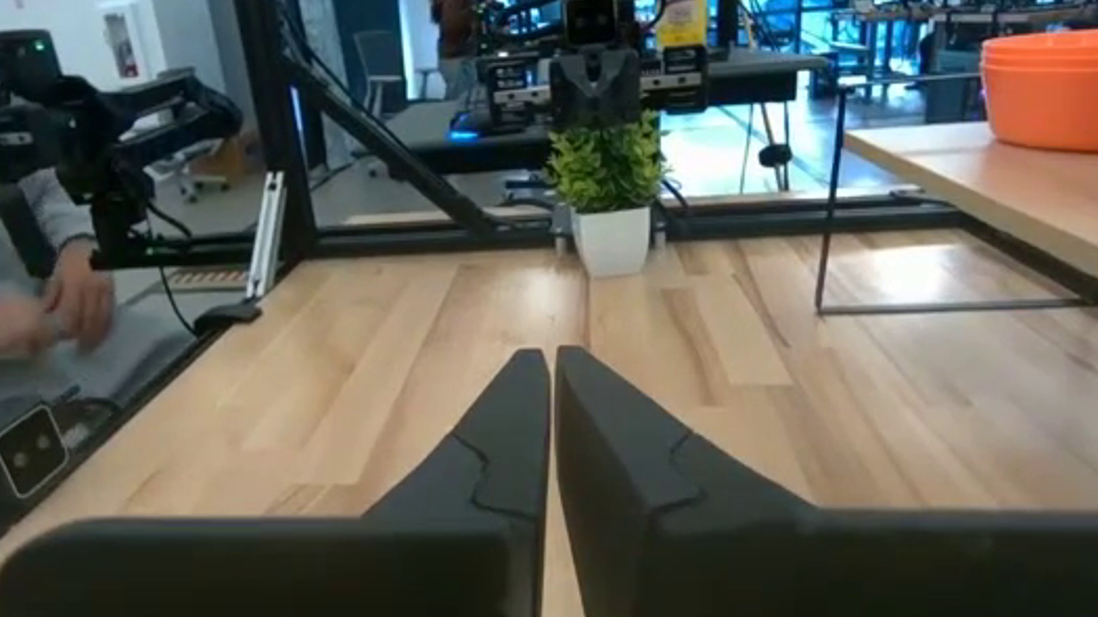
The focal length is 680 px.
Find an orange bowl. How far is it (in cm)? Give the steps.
Position in the image: (1059, 109)
Opposite edges: (1070, 149), (1072, 69)
Apparent span = sqrt((1072 - 1070)^2 + (149 - 69)^2) = 80 px
Real span: about 4.4 cm
Distance from the camera = focal length * real span / apparent span = 680 * 4.4 / 80 = 37.4 cm
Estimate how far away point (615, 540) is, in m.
0.072
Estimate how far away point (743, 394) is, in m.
0.446
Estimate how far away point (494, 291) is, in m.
0.650
